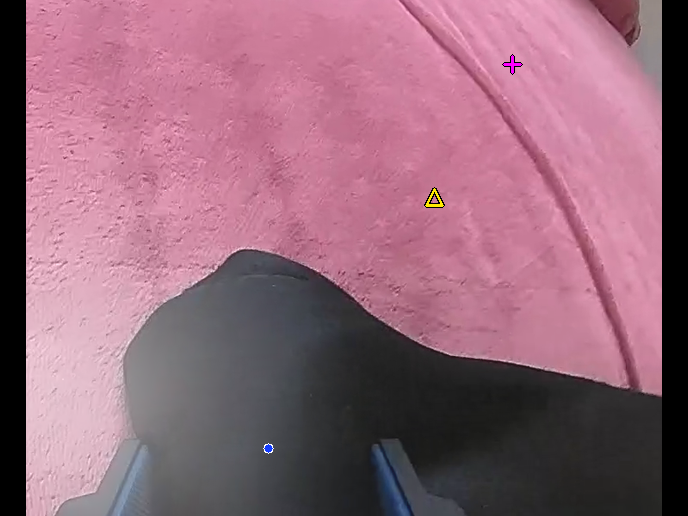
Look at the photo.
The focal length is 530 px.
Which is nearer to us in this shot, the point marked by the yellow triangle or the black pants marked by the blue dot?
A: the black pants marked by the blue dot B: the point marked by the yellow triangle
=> A
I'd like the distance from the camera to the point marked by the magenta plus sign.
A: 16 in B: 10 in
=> A
